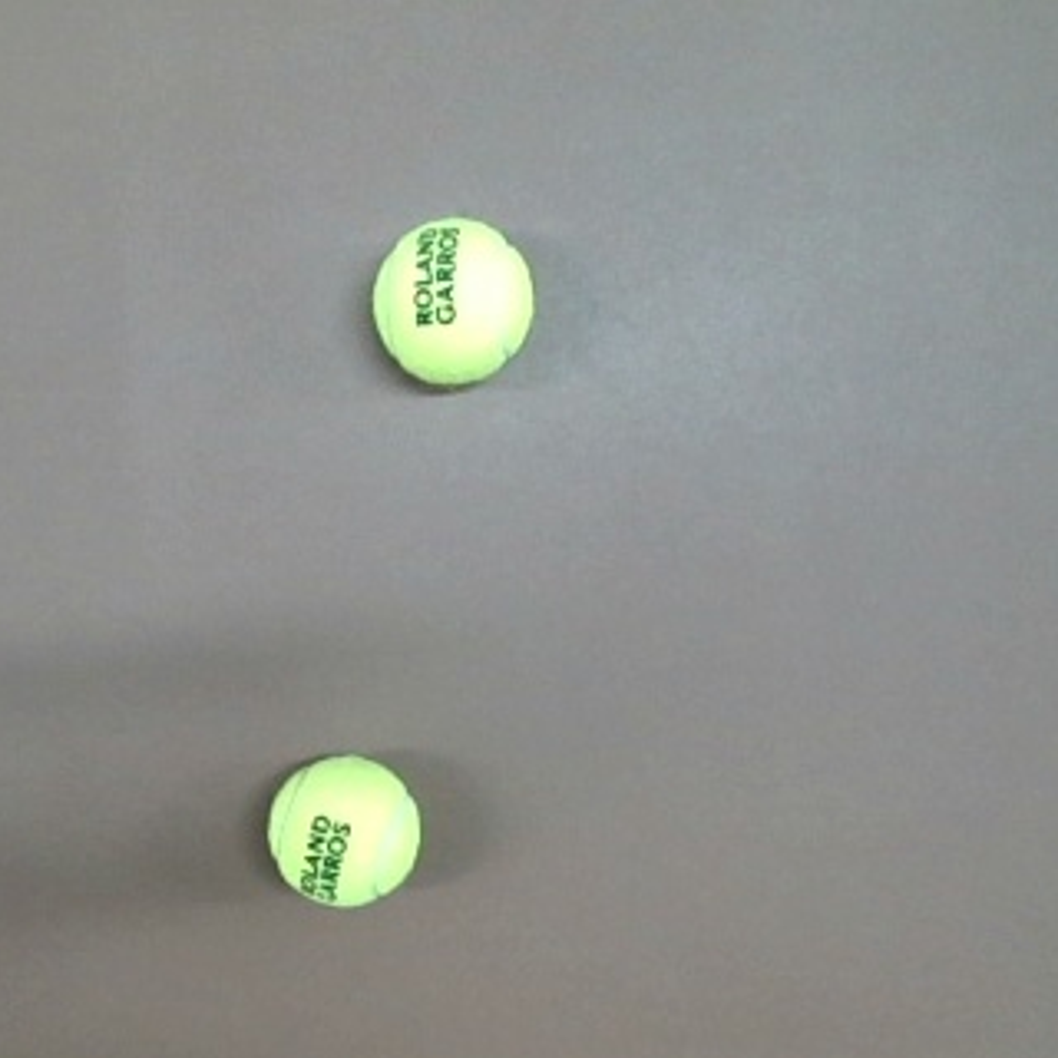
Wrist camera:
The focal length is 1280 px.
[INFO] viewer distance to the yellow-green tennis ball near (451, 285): 20.5 in
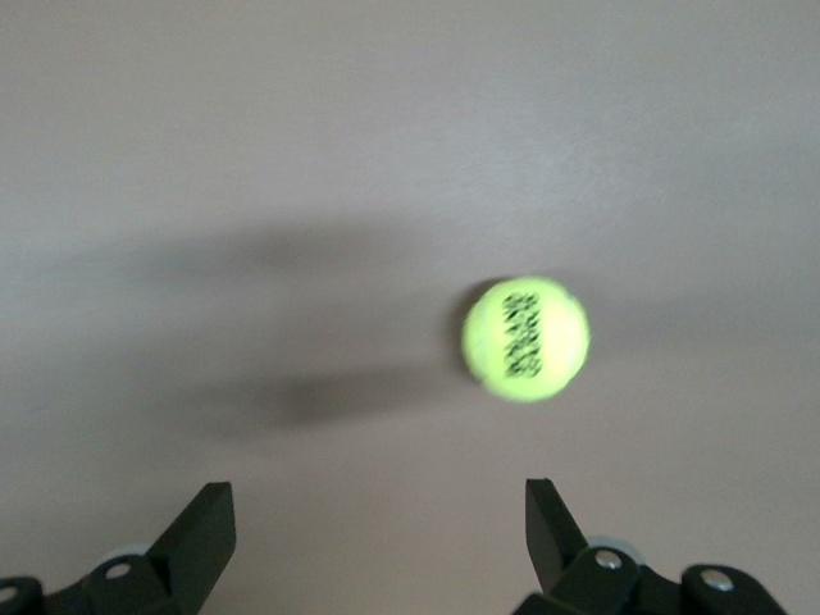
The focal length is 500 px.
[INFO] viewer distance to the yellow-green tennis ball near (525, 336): 10.1 in
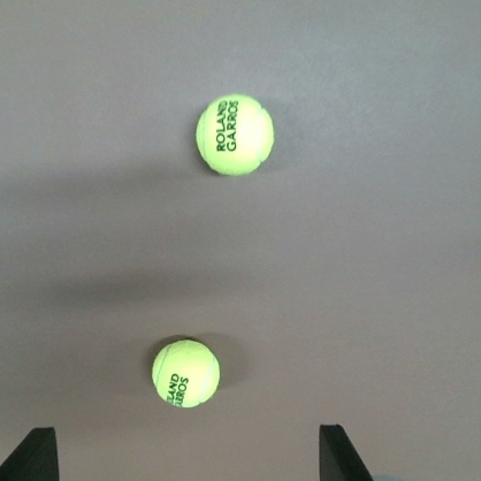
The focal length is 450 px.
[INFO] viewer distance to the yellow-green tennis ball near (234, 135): 14.3 in
